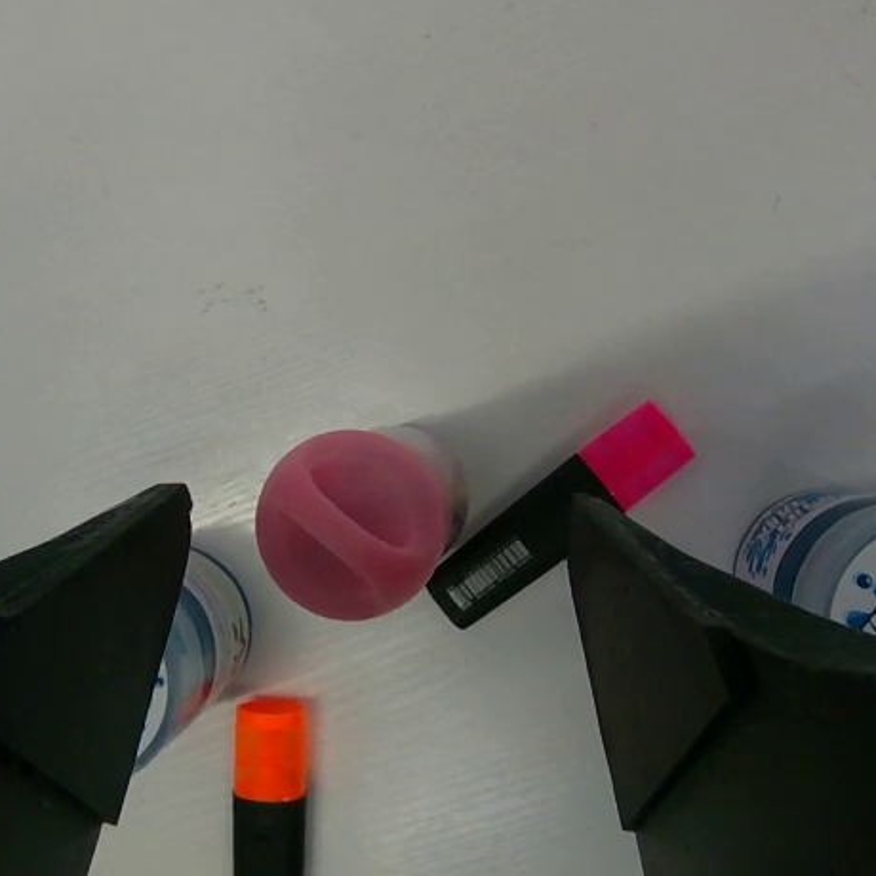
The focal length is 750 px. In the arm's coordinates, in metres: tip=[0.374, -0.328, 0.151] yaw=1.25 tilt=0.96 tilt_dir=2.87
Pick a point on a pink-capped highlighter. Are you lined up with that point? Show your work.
Pink-capped highlighter: at (642, 448)
Spot straight below the gripper: (376, 508)
Offset right in the image ≈ 0.080 m
Offset up in the image ≈ 0.018 m
Image right, in the arm's axes = (cos(yaw), sin(yaw)) = (cos(1.25), sin(1.25)) = (0.315, 0.949)
Image up, in the arm's axes = (-sin(yaw), cos(yaw)) = (-0.949, 0.315)
Move = offset right · image right + offset up · image up = 0.080 · (0.315, 0.949) + 0.018 · (-0.949, 0.315) = (0.008, 0.082) m
Target = tip + move = (0.374, -0.328) + (0.008, 0.082) = (0.382, -0.246) m
Distance to move = √(0.008² + 0.082²) = 0.082 m
Lined up (within 0.02 m)? 0.082 ≥ 0.02, so no
